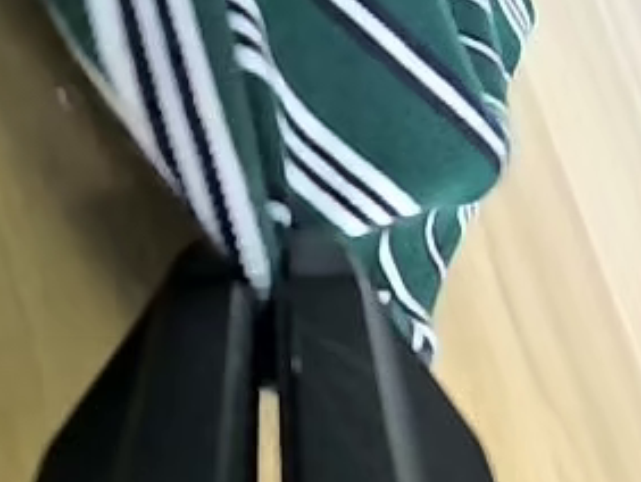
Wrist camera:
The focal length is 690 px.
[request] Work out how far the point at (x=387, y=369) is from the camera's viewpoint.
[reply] I'd say 7 cm.
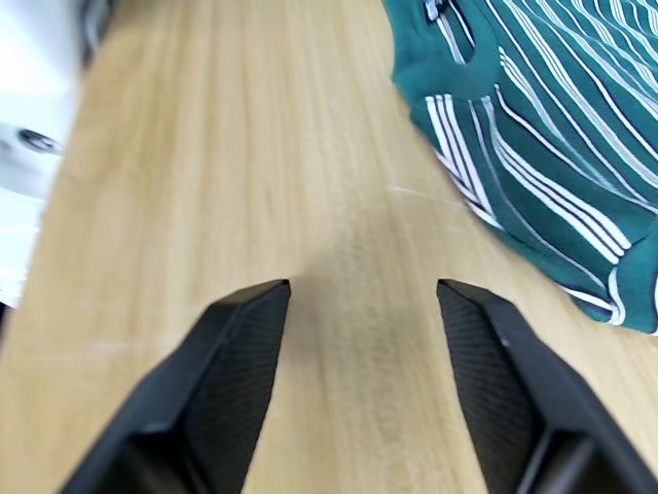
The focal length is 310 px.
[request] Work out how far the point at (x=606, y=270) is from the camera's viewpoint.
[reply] I'd say 14 cm.
